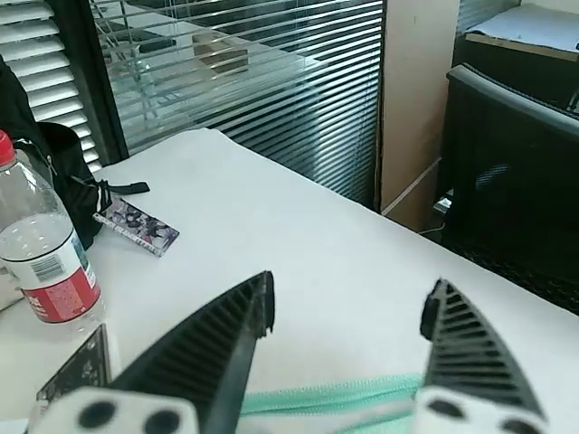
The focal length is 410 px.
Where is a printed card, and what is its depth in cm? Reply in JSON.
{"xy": [136, 226], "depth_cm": 53.0}
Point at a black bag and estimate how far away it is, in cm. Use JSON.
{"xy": [63, 172], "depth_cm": 45.9}
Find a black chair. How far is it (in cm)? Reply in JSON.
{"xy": [516, 163], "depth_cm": 54.1}
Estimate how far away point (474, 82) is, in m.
0.501
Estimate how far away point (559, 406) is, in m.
0.384
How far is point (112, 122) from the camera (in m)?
0.656
